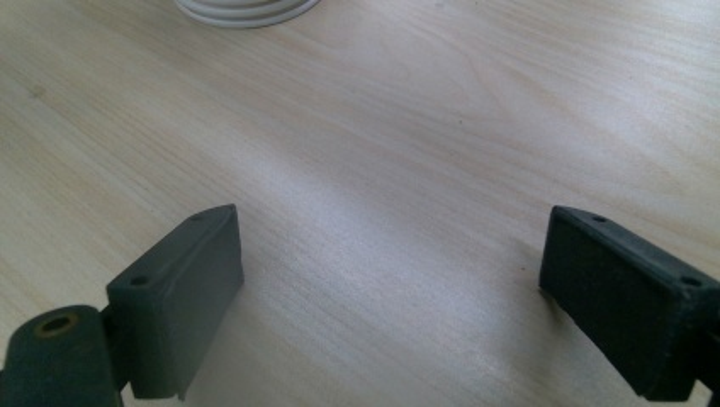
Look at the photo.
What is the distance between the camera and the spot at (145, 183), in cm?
about 11.8cm

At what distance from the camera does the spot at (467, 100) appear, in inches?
about 5.3in

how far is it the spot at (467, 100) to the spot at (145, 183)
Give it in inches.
about 4.5in

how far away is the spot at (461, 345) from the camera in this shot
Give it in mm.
about 95mm

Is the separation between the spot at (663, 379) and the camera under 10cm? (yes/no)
yes

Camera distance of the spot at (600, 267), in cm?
about 7.2cm

